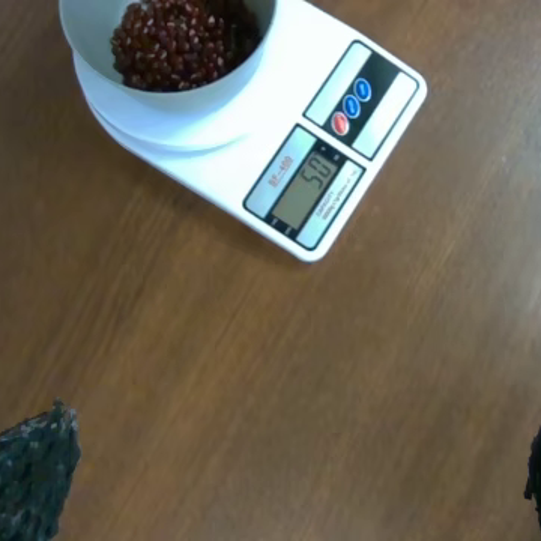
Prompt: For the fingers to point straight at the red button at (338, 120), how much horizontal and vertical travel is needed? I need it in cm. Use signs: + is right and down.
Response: [+1.8, -1.9]

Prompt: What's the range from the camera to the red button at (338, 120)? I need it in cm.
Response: 32.8

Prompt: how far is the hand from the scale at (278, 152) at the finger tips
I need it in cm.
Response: 25.2

